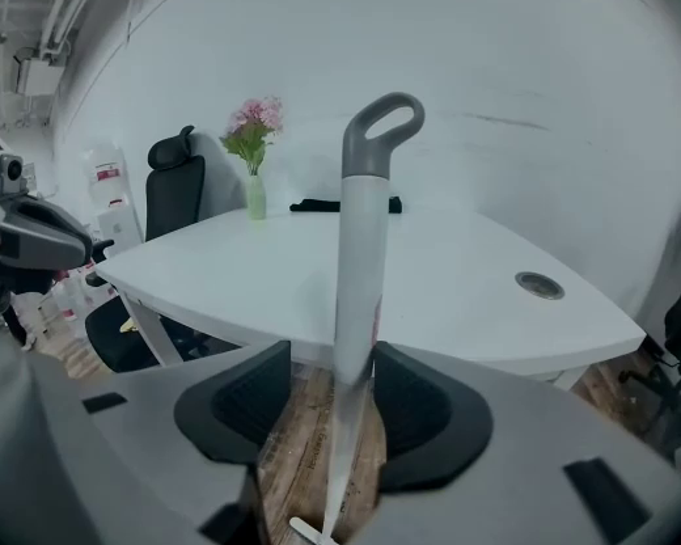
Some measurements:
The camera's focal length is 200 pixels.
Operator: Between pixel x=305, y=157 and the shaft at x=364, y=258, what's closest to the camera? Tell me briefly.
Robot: Closer: the shaft at x=364, y=258
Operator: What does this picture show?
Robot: A gripper holds a white pole with a grey looped handle in front of a white table, with a vase of pink flowers and a black office chair nearby.
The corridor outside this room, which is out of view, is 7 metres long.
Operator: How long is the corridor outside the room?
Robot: 7 metres
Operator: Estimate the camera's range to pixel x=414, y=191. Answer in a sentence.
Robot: It's 59.8 centimetres away.
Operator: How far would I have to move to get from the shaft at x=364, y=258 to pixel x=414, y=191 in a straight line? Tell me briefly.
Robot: Looks like 61.8 centimetres.
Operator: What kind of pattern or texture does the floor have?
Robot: The floor has a brown wood-grain look.
